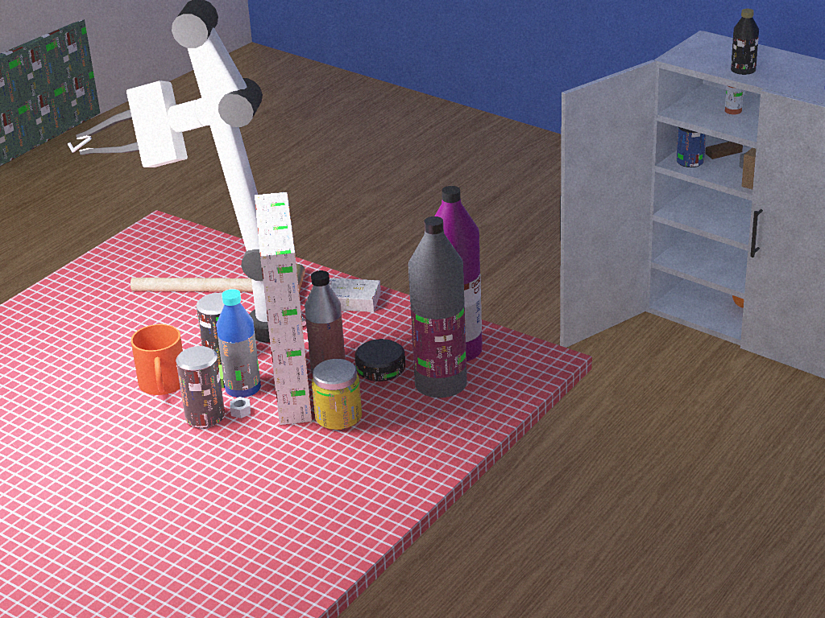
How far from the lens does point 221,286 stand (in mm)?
2883

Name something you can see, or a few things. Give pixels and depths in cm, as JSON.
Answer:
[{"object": "can", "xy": [201, 386], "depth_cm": 249.6}, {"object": "mug", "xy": [157, 358], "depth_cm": 258.1}]

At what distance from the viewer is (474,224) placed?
2.569m

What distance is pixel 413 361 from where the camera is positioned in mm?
2591

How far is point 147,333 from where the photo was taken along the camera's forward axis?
2.650m

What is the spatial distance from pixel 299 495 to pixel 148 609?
1.019 ft

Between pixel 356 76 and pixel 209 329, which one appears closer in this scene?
pixel 209 329

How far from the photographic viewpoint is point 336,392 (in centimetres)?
247.9

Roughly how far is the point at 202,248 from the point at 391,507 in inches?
34.99

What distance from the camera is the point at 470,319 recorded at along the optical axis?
263.0 centimetres

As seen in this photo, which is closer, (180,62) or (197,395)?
(197,395)

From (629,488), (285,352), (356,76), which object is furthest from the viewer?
(356,76)

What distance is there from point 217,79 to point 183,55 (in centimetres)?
359.6

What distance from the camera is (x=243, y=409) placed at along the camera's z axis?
100.66 inches

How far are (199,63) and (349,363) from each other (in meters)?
0.535

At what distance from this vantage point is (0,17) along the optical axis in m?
5.268

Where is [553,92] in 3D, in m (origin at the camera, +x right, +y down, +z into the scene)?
(0.484, -0.748, 5.379)

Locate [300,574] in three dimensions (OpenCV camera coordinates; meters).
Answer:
(-0.161, 0.380, 2.237)
